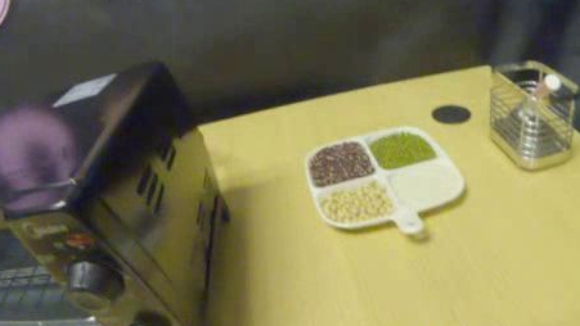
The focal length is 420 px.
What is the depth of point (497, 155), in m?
0.476
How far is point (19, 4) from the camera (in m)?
0.519
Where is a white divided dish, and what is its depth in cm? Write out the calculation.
Location: (394, 194)
Opposite edges: (313, 201), (457, 169)
Apparent size = √((457 - 313)² + (201 - 169)²) = 148 px
Actual size ≈ 16.0 cm
Depth = focal length × actual size / apparent size = 420 × 16.0 / 148 = 45.4 cm
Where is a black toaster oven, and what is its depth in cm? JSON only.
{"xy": [34, 235], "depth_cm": 18.4}
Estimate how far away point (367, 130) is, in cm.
56.1
